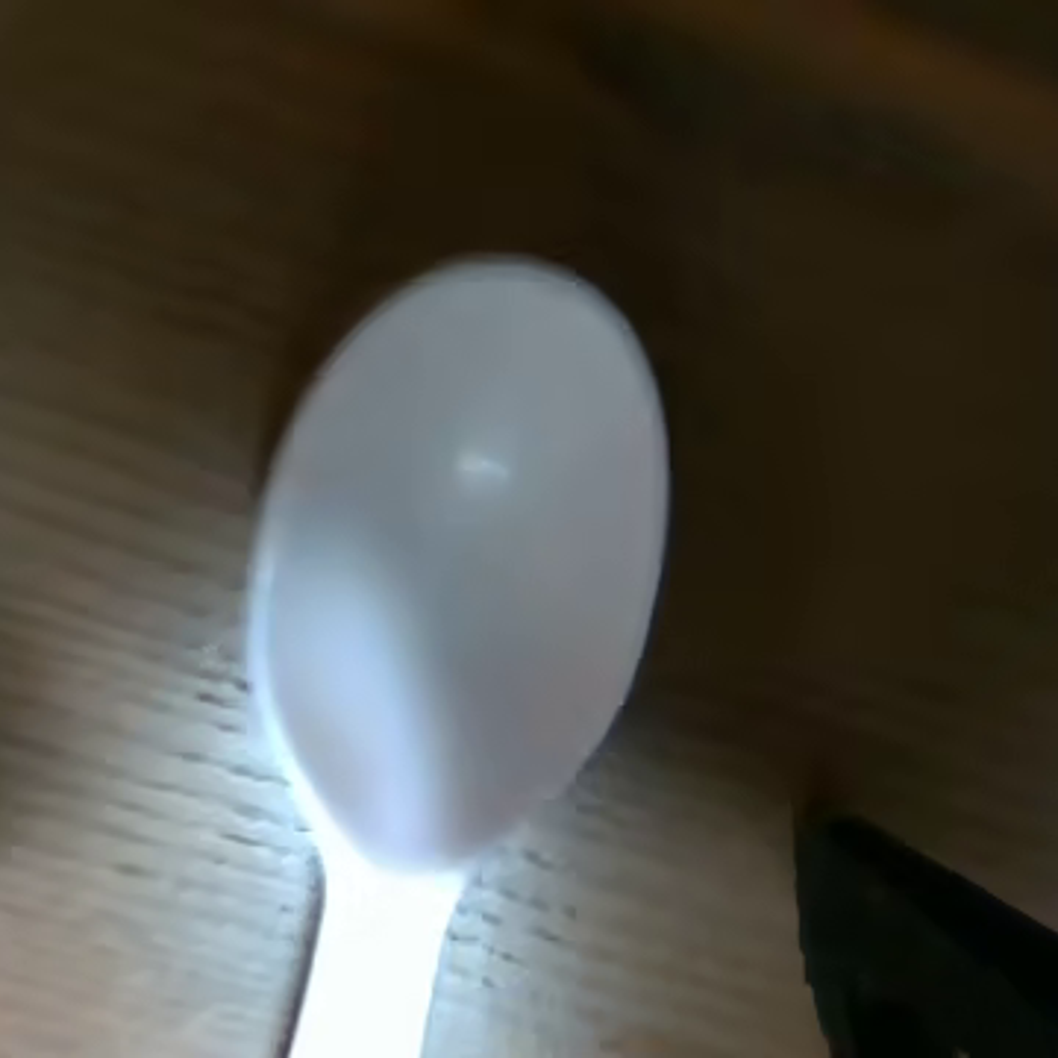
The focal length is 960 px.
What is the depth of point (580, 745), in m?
0.091
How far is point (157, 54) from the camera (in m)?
0.071
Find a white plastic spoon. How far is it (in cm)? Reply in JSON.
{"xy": [459, 601], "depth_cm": 8.4}
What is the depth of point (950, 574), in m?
0.084
